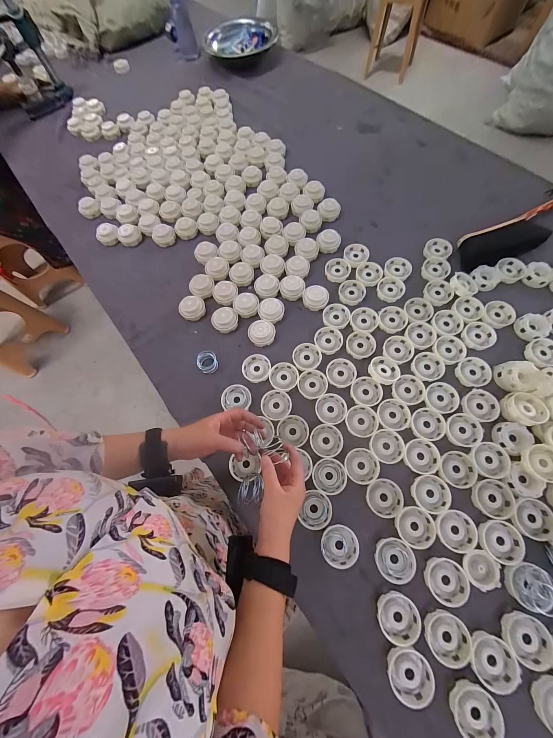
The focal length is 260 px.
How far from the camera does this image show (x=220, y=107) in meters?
0.878

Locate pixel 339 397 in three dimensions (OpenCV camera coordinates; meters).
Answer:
(0.129, 0.059, 0.533)

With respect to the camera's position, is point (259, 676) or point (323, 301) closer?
point (259, 676)

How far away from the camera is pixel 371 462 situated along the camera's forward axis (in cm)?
48.6

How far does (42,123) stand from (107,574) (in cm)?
142.7

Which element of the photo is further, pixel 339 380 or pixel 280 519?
pixel 339 380

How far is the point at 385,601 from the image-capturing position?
0.405 meters

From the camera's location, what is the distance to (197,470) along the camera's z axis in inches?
30.19

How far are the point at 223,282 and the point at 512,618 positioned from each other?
78.2 cm

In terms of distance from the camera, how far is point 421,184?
1006 mm

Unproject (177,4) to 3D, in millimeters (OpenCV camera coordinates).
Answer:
(-329, -1214, 870)

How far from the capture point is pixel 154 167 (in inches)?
30.66

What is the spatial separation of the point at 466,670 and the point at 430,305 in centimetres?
61.8

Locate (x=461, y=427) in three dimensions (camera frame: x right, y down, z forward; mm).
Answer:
(349, 110, 493)

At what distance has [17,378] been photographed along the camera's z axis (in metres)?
1.254

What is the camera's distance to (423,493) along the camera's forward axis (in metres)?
0.458

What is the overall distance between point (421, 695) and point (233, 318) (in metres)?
0.678

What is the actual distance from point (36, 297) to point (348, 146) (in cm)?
162.1

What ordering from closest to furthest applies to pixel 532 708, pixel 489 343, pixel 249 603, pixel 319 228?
pixel 249 603 < pixel 532 708 < pixel 489 343 < pixel 319 228

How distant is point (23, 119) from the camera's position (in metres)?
0.932

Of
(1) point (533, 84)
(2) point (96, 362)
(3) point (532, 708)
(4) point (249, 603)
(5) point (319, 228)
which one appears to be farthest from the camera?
(1) point (533, 84)

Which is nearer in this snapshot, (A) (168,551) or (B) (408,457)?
(A) (168,551)

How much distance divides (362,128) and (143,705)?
1.257 meters
